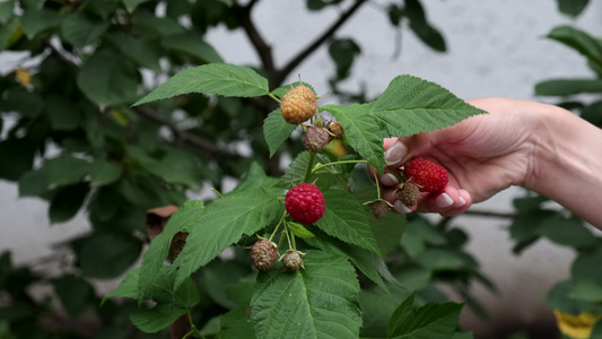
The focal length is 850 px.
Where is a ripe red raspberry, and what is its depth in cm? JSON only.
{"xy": [426, 175], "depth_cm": 46.5}
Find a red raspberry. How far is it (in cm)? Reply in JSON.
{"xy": [305, 203], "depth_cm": 39.4}
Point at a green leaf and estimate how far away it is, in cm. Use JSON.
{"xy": [211, 83], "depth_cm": 41.3}
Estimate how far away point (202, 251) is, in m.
0.389
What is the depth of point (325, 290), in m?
0.392
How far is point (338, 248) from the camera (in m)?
0.419
